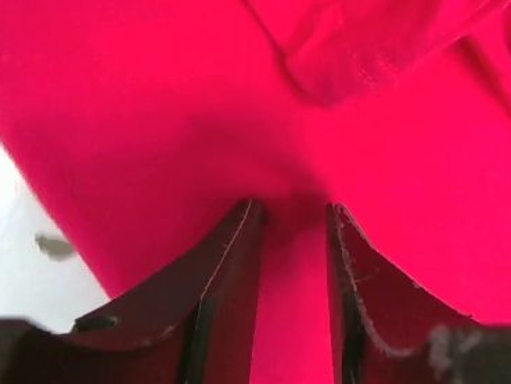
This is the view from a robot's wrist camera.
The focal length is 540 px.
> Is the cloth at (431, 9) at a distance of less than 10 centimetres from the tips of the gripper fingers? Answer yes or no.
yes
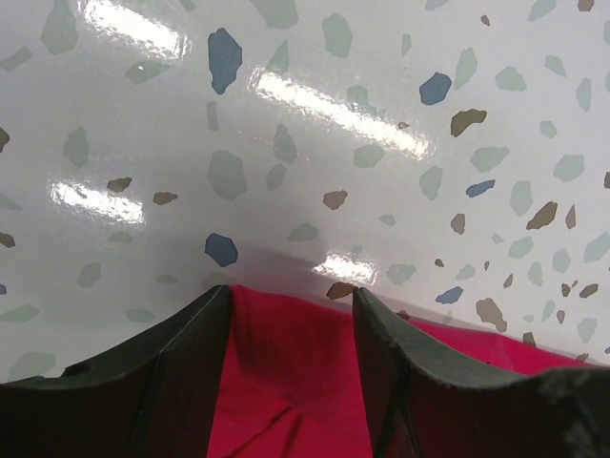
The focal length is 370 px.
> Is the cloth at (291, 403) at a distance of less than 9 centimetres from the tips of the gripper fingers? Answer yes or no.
yes
